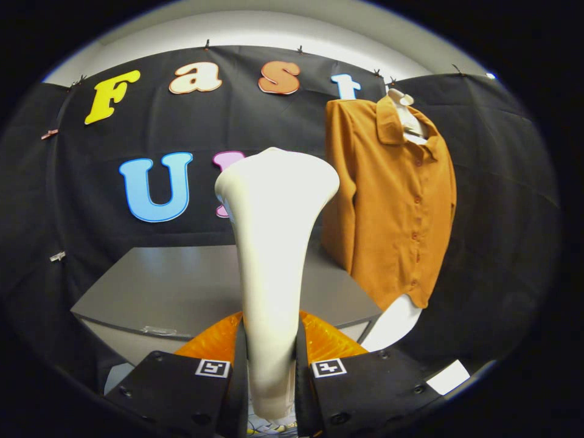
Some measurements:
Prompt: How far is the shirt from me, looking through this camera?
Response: 38.8 centimeters

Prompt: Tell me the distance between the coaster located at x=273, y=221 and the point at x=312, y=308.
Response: No coaster in view

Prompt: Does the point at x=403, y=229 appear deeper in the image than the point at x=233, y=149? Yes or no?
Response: No

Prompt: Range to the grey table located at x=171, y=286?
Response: 28.0 centimeters

